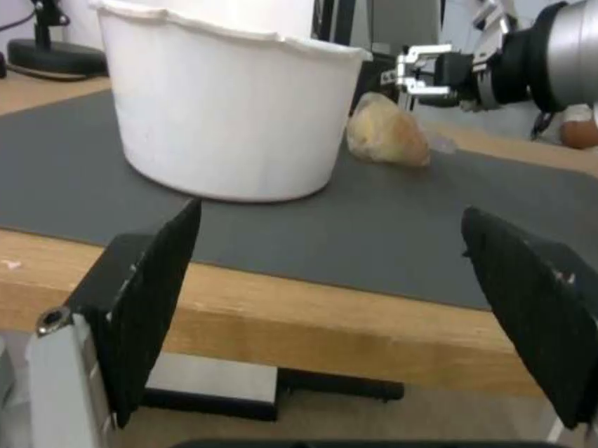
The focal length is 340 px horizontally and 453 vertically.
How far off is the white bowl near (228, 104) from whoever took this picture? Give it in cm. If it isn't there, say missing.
23 centimetres
